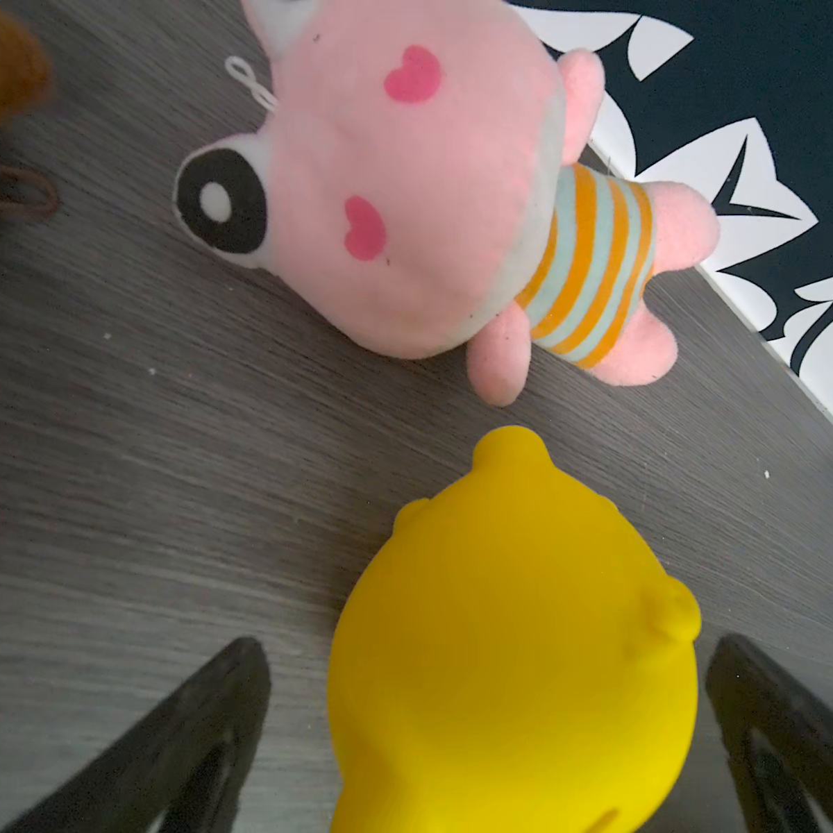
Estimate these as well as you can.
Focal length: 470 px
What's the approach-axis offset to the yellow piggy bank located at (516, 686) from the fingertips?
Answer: 0.8 cm
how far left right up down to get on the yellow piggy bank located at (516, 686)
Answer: 0.9 cm right, 1.9 cm down
